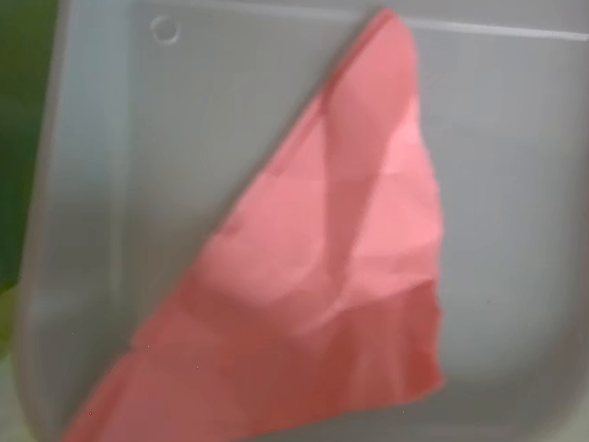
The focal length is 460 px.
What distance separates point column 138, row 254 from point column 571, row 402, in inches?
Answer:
3.9 inches.
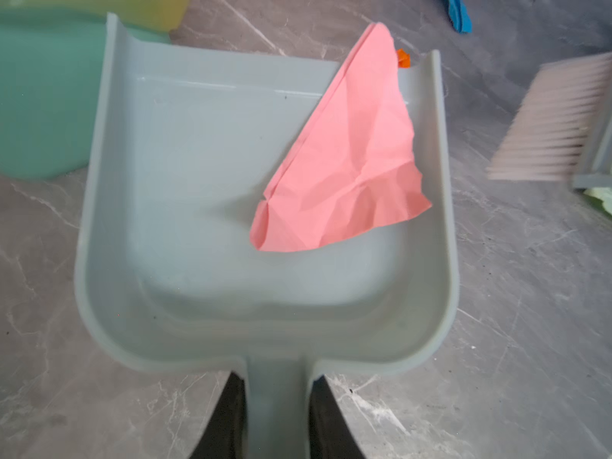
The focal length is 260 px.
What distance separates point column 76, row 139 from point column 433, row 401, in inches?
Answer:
13.5 inches.
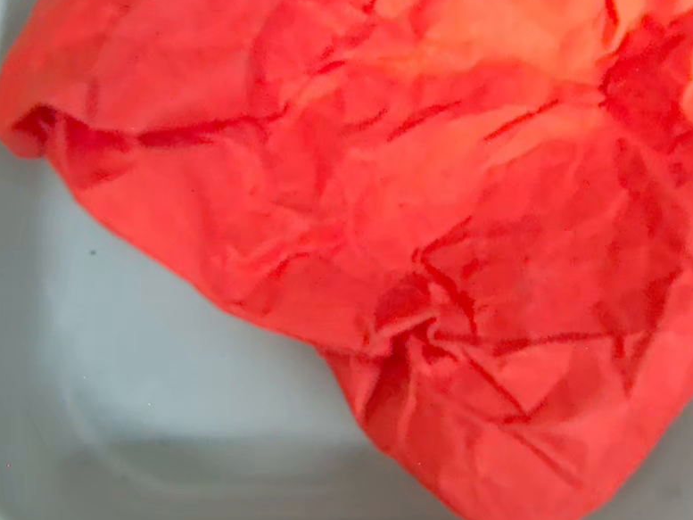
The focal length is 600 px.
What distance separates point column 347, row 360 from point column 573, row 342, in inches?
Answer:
1.2 inches.
